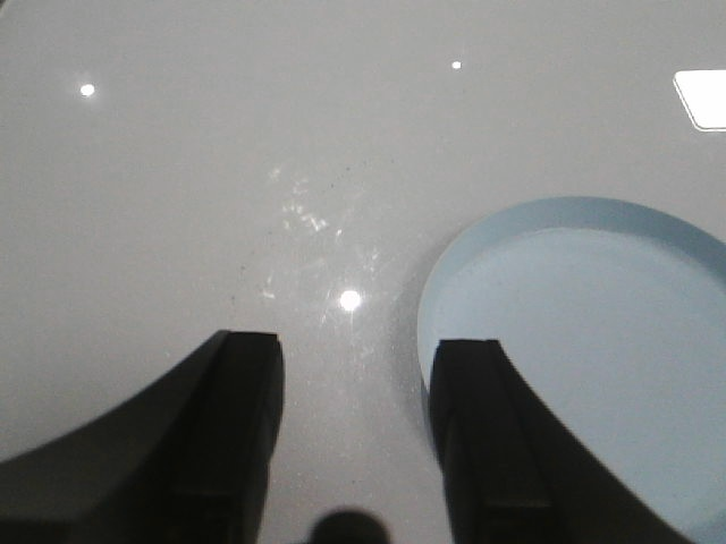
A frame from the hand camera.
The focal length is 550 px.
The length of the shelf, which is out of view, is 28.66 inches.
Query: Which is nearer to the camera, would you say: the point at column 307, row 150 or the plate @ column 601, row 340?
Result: The plate @ column 601, row 340 is nearer the lens.
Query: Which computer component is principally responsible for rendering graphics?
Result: The graphics processing unit (GPU)
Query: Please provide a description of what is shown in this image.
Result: The image shows two dark gripper fingers above a smooth, glossy, pale grey surface with bright reflections and some whitish marks, with a round, light blue dish at the right.
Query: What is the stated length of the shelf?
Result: The stated length of the shelf is 28.66 inches.
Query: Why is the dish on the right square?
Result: The dish is not square; it is round.
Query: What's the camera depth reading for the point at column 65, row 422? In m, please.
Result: I'd estimate 0.278m.
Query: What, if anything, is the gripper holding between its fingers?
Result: Nothing
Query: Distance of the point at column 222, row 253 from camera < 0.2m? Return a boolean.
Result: false
